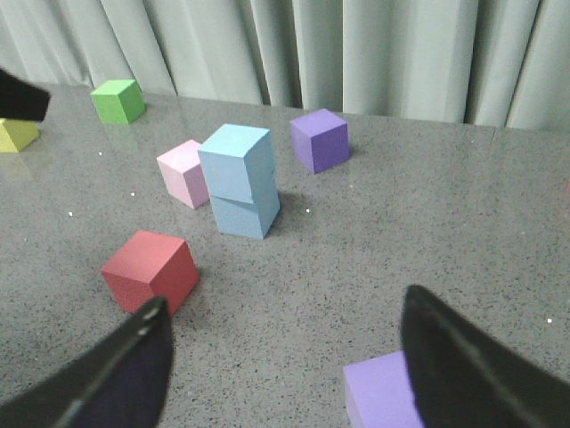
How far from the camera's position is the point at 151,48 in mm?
852

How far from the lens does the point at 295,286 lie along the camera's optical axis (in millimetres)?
460

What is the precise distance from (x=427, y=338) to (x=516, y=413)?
3.2cm

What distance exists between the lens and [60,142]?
2.621 ft

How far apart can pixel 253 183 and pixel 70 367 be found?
0.396m

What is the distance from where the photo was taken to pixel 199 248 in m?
0.527

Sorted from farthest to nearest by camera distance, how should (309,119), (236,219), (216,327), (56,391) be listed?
(309,119)
(236,219)
(216,327)
(56,391)

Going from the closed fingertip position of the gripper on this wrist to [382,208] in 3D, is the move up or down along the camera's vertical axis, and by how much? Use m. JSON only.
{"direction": "up", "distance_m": 0.026}

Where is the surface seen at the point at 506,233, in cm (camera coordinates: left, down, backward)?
(-24.5, 3.2, -48.3)

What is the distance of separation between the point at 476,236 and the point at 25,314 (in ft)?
1.636

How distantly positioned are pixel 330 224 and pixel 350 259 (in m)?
0.063

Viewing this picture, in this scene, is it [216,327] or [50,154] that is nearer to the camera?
[216,327]

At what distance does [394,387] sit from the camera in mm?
299

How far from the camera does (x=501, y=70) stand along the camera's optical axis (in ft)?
2.016

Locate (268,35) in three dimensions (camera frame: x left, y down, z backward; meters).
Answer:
(0.023, -0.283, -0.742)

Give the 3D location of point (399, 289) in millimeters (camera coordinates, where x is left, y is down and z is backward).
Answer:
(-117, 86, -441)

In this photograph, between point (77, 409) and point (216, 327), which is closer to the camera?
point (77, 409)

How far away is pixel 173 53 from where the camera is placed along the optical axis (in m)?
0.862

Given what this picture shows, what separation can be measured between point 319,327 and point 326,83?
0.487 metres

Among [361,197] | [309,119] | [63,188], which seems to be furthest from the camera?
[63,188]

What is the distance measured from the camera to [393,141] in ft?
2.169

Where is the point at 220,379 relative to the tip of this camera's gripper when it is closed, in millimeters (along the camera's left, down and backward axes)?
(57, 122, -271)

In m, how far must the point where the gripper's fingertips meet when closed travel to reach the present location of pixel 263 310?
0.333

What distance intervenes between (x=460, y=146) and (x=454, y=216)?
0.155 metres

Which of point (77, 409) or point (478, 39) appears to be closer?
point (77, 409)

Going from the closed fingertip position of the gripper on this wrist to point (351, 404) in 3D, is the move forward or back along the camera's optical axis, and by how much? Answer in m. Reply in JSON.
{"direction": "forward", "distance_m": 0.199}

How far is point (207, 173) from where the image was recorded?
1.594ft
